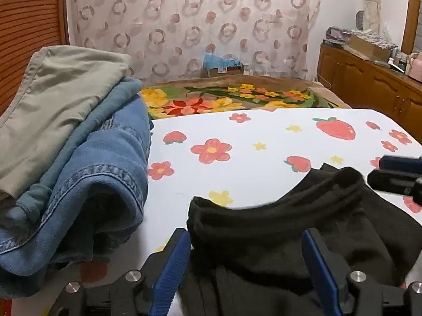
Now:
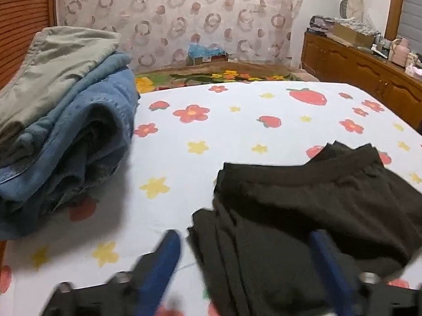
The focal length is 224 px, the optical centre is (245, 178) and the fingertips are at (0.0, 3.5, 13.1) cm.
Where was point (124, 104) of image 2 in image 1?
[134, 168]
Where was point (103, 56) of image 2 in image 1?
[108, 88]
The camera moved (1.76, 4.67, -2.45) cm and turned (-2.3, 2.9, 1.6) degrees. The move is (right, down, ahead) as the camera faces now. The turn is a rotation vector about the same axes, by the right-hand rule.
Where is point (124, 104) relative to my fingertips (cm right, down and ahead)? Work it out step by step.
Same point in image 1: (134, 168)
Lens distortion: too large to triangulate
Depth by eye ~ 14.2 cm
Right of the camera ~ -9.0 cm
Down from the camera ~ -5.5 cm
Offset = (right, down, depth) - fingertips = (-9.0, -5.5, 14.2) - (0.0, 3.5, 13.1) = (-9.0, -9.0, 1.1) cm
Between the fingers? no
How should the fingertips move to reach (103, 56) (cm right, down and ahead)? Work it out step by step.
Same point in image 1: (108, 88)
Lens distortion: too large to triangulate
Depth by eye ~ 17.6 cm
Right of the camera ~ -15.2 cm
Down from the camera ~ -13.1 cm
Offset = (right, down, depth) - fingertips = (-15.2, -13.1, 17.6) - (0.0, 3.5, 13.1) = (-15.2, -16.6, 4.5) cm
Between the fingers? no
